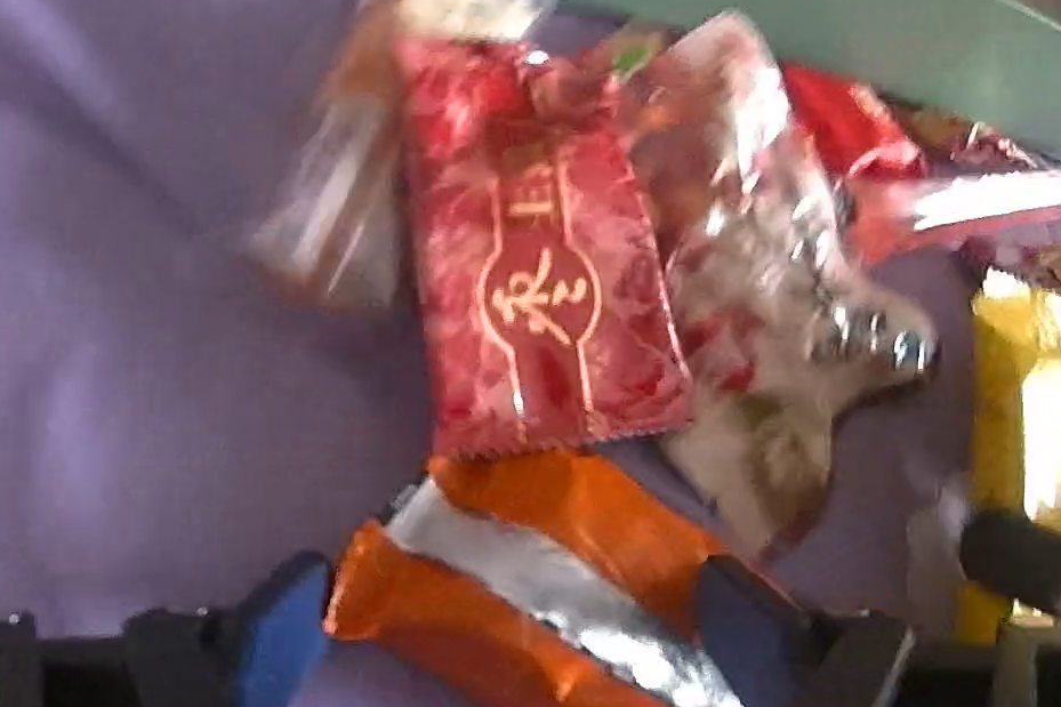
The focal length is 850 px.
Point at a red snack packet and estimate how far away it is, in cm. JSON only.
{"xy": [537, 266], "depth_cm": 16.7}
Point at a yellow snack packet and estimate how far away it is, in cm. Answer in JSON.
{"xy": [1051, 364], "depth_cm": 17.4}
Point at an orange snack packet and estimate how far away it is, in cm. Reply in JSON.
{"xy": [537, 580], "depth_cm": 14.4}
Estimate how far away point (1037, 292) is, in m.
0.184
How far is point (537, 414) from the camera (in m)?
0.159
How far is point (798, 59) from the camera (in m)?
0.263
